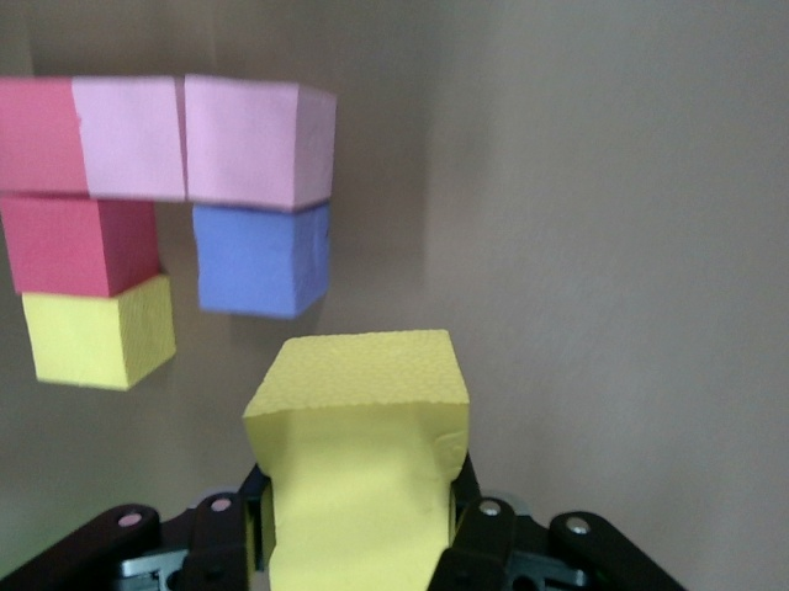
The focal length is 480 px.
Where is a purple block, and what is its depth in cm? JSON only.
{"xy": [259, 136], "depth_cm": 23.9}
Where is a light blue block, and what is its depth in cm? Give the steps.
Location: (264, 259)
Edge pixels: (198, 263), (327, 260)
Apparent size = sqrt((327 - 198)^2 + (263 - 260)^2) = 129 px
Physical size ≈ 7.7 cm
Distance from the camera = focal length * physical size / apparent size = 480 * 7.7 / 129 = 28.7 cm
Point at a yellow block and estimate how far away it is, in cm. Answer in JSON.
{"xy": [91, 341], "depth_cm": 29.7}
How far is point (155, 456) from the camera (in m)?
0.39
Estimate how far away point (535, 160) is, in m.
0.28
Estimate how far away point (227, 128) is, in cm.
24.1
